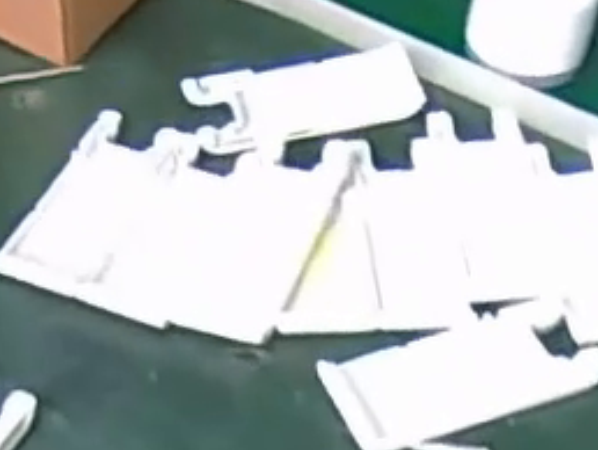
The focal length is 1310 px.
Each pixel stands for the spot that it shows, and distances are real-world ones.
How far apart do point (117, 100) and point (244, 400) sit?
7.00 inches

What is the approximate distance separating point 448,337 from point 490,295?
0.029 m

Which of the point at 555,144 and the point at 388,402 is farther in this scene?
the point at 555,144

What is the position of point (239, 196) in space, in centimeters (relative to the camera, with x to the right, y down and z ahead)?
(-2.5, -1.2, 55.4)

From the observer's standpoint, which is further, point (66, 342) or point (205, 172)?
point (205, 172)

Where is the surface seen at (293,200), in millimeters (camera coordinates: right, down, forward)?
(-3, -10, 550)

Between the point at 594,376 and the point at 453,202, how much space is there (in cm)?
10.0

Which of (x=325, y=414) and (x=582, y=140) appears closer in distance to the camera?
(x=325, y=414)

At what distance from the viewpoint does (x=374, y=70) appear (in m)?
0.612

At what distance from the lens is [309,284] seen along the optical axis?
528 mm

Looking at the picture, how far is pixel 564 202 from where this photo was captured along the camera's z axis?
566 millimetres

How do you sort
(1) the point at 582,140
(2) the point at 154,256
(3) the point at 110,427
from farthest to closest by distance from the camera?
1. (1) the point at 582,140
2. (2) the point at 154,256
3. (3) the point at 110,427

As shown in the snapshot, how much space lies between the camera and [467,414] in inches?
19.43

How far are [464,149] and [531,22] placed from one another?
0.288 feet

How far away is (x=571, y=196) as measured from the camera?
0.569 meters

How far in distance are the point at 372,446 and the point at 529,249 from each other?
0.397ft

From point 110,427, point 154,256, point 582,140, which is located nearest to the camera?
point 110,427

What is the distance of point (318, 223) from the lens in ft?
1.790

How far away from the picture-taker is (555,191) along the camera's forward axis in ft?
1.875

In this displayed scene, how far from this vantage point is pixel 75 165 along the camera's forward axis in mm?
570

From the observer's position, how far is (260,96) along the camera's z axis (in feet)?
1.985

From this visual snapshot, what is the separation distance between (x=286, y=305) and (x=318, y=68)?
0.144 meters

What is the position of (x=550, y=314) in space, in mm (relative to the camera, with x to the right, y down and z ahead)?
(99, 35, 527)
